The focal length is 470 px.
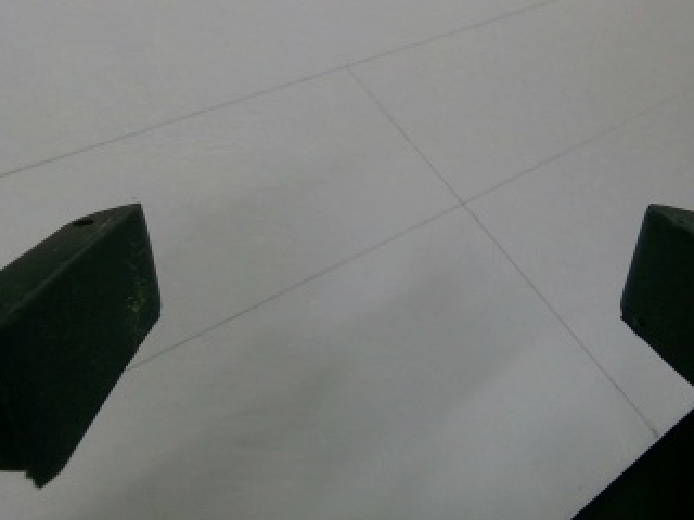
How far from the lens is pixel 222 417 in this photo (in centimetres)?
14.4

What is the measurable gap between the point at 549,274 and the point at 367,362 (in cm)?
8.2

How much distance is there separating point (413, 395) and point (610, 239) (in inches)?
4.38

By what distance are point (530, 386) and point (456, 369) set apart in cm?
2.6

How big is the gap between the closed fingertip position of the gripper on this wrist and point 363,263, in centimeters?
6.9

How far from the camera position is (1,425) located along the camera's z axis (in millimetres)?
57

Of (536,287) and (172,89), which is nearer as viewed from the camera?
(536,287)

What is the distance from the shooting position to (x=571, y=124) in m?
0.225

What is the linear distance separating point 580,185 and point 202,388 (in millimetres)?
177

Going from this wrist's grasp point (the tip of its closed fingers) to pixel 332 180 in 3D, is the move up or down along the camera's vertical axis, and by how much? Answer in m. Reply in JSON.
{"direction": "up", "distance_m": 0.028}

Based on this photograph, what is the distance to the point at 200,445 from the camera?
140 millimetres

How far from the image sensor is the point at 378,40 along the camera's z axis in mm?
242

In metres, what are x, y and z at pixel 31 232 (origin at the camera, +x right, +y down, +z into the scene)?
(-0.111, -0.010, 0.168)

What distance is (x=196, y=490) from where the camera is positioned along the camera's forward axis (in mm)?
134

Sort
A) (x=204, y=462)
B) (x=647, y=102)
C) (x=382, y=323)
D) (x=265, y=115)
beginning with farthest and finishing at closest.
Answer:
(x=647, y=102)
(x=265, y=115)
(x=382, y=323)
(x=204, y=462)

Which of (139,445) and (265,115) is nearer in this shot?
(139,445)

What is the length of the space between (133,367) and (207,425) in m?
0.030

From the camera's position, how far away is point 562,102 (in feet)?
0.764

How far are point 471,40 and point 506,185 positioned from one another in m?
0.098

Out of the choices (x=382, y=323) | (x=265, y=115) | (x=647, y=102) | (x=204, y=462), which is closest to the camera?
(x=204, y=462)

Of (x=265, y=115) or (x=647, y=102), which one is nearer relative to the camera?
(x=265, y=115)

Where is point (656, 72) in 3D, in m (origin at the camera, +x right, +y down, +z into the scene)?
(0.171, -0.104, 0.254)

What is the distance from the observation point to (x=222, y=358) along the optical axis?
0.502ft

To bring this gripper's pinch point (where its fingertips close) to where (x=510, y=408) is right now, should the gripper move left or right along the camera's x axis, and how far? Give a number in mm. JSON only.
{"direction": "right", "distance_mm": 47}

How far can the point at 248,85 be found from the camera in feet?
0.706

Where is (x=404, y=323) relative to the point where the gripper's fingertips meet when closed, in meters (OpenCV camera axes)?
(0.013, 0.027, 0.058)

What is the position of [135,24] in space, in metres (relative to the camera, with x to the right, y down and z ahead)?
(-0.101, -0.113, 0.227)
